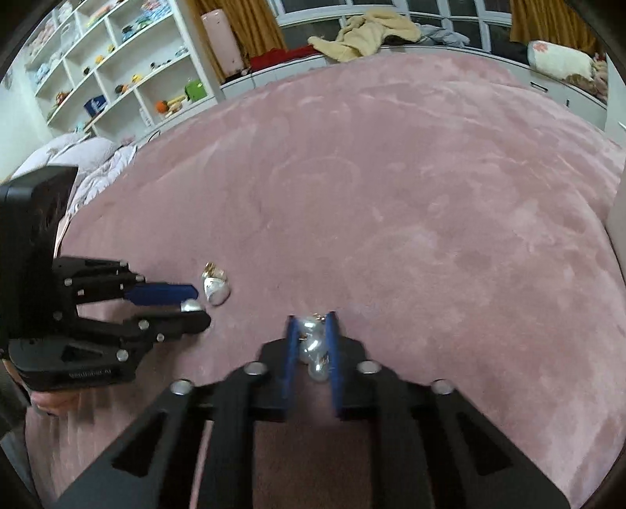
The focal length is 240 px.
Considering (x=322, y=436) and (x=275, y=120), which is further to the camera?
(x=275, y=120)

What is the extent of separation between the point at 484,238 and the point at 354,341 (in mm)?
102

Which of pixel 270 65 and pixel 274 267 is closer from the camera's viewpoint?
pixel 274 267

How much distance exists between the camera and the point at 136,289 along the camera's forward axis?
14.0cm

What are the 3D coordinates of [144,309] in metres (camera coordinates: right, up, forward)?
(-0.148, -0.043, 0.170)

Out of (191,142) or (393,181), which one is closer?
(393,181)

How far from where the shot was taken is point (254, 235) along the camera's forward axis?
0.18m

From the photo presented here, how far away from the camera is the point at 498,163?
0.15 meters

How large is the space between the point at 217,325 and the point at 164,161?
0.38 meters

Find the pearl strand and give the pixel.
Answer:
(313,349)

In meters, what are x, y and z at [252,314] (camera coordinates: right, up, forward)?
(-0.036, -0.032, 0.138)

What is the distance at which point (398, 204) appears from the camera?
15.5 cm

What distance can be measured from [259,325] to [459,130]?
267mm

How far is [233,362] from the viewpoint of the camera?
0.400 feet

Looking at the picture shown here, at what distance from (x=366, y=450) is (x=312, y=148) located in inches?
9.78

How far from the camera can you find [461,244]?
12.2cm

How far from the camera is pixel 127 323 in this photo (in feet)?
0.34

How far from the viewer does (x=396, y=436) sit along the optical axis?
4.6 centimetres
